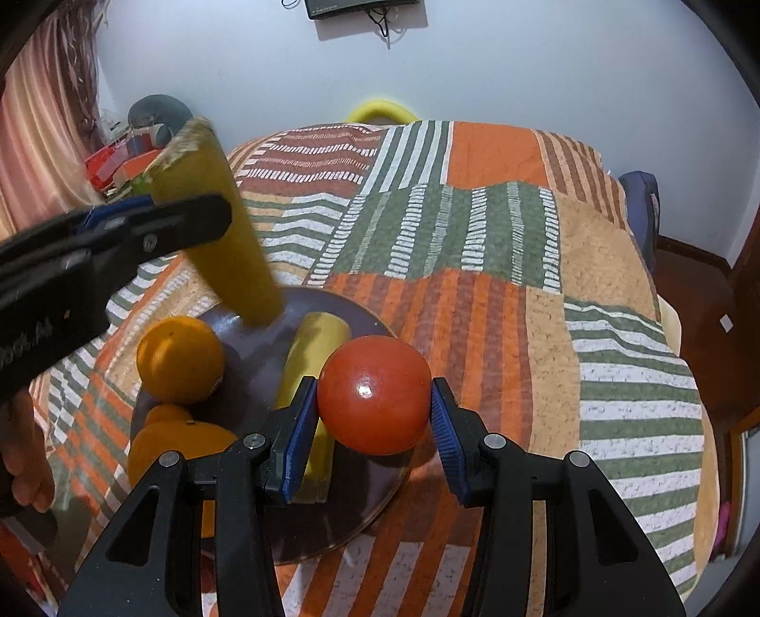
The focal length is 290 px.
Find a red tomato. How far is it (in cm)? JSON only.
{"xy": [373, 390], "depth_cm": 9.8}
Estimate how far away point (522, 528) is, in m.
0.042
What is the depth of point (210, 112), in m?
1.026
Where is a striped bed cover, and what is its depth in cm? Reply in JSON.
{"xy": [489, 243], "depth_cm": 21.5}
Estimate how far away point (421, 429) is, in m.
0.102
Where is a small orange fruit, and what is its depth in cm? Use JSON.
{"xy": [180, 354], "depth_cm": 14.8}
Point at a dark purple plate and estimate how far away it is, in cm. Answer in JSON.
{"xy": [302, 532], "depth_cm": 10.9}
